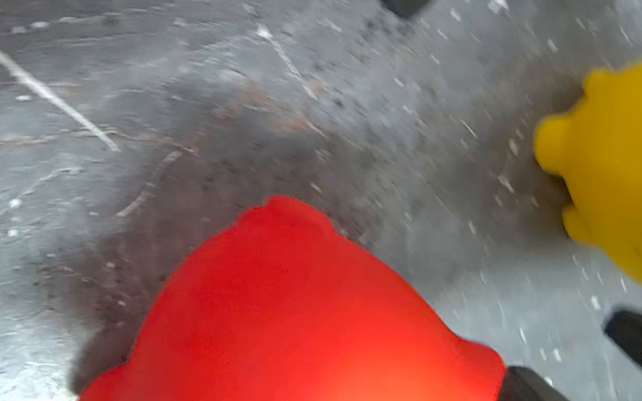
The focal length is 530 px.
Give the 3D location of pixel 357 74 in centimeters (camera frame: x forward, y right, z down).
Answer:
(24.4, 1.5, -5.5)

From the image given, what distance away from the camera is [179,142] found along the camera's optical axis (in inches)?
7.98

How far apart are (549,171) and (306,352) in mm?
231

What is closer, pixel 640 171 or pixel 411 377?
pixel 411 377

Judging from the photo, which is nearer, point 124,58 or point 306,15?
point 124,58

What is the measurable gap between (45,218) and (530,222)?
25.2cm

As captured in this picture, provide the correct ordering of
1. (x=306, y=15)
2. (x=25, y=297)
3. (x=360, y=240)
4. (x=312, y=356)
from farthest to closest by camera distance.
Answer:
(x=360, y=240) → (x=306, y=15) → (x=25, y=297) → (x=312, y=356)

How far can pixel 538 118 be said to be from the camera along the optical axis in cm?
31.2

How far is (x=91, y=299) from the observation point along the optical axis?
0.638 feet

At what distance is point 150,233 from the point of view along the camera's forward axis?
0.202 metres

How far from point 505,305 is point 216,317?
21.7 centimetres

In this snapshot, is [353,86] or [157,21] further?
[353,86]

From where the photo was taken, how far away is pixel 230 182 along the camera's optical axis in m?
0.217

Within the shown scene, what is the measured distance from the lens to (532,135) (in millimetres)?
311

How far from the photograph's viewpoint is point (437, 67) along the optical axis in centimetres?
26.9

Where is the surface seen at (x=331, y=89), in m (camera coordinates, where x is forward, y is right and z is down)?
(0.237, 0.004, -0.048)

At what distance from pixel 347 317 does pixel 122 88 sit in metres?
0.114

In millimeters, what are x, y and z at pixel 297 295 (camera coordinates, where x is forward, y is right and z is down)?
(140, -7, 22)

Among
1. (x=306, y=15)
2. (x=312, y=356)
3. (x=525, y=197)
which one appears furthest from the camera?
(x=525, y=197)

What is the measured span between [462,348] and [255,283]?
68mm

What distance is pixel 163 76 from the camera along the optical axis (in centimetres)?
19.5

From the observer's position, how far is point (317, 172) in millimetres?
240
